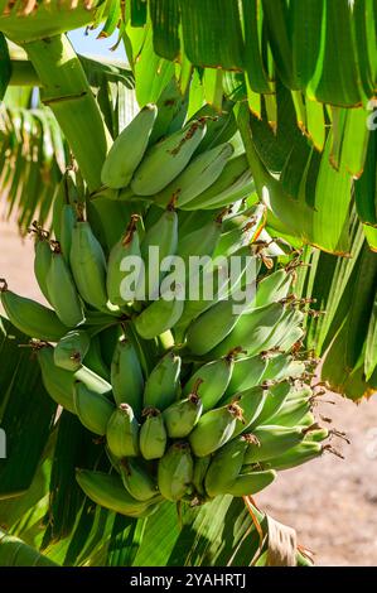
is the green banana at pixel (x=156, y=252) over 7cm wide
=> no
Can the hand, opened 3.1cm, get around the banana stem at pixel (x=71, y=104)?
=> no
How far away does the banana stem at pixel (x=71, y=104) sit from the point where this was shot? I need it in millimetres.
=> Depth: 2114mm.
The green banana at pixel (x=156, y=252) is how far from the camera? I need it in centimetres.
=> Looks like 208.6cm.
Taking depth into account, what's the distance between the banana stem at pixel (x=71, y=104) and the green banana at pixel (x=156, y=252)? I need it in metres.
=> Just about 0.232m.
